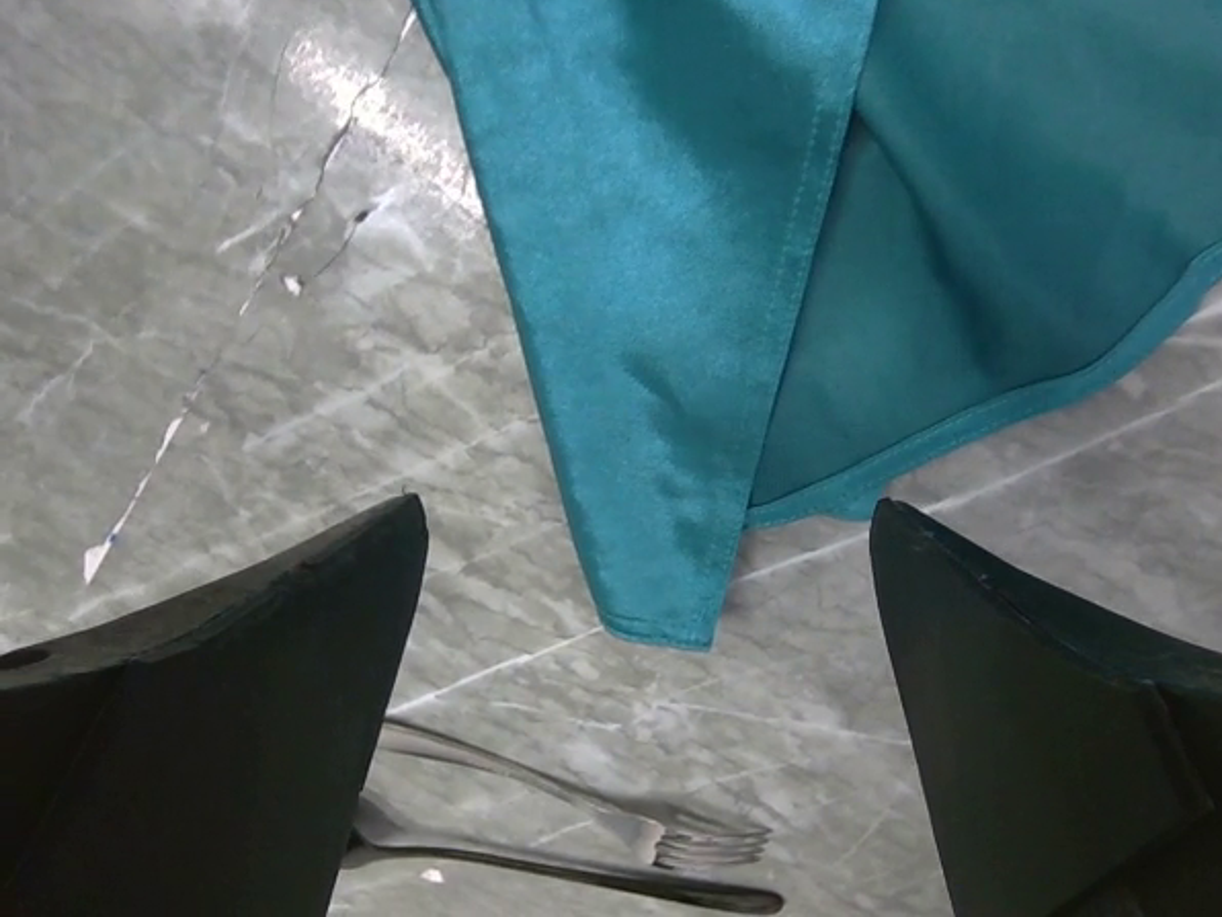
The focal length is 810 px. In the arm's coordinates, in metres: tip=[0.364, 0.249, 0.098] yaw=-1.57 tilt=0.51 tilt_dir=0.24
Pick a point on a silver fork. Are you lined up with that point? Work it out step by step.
Silver fork: at (671, 835)
Spot straight below the gripper: (689, 393)
Gap right in the picture ≈ -0.008 m
Gap up in the picture ≈ -0.181 m
Picture right, in the arm's axes = (cos(yaw), sin(yaw)) = (cos(-1.57), sin(-1.57)) = (0.001, -1.000)
Picture up, in the arm's axes = (-sin(yaw), cos(yaw)) = (1.000, 0.001)
Move = gap right × picture right + gap up × picture up = -0.008 × (0.001, -1.000) + (-0.181) × (1.000, 0.001) = (-0.181, 0.008) m
Goal = tip + move = (0.364, 0.249) + (-0.181, 0.008) = (0.183, 0.257) m
Distance to move = √((-0.181)² + 0.008²) = 0.181 m
Lined up (within 0.02 m)? 0.181 ≥ 0.02, so no
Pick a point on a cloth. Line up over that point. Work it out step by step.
Cloth: at (845, 200)
Spot straight below the gripper: (689, 393)
Gap right in the picture ≈ 0.036 m
Gap up in the picture ≈ 0.051 m
Picture right, in the arm's axes = (cos(yaw), sin(yaw)) = (cos(-1.57), sin(-1.57)) = (0.001, -1.000)
Picture up, in the arm's axes = (-sin(yaw), cos(yaw)) = (1.000, 0.001)
Move = gap right × picture right + gap up × picture up = 0.036 × (0.001, -1.000) + 0.051 × (1.000, 0.001) = (0.051, -0.036) m
Goal = tip + move = (0.364, 0.249) + (0.051, -0.036) = (0.415, 0.213) m
Distance to move = √(0.051² + (-0.036)²) = 0.062 m
Lined up already (within 0.02 m)? 0.062 ≥ 0.02, so no
